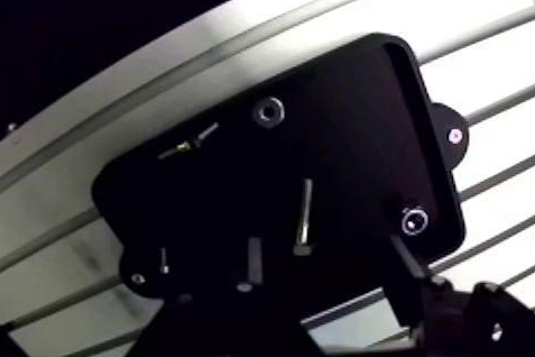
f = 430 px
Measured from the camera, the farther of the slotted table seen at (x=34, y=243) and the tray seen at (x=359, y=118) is the slotted table.
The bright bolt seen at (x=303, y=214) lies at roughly 25.4 cm from the camera.
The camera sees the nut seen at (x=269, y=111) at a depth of 23.5 cm.
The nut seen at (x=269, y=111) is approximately 1.8 cm in width.
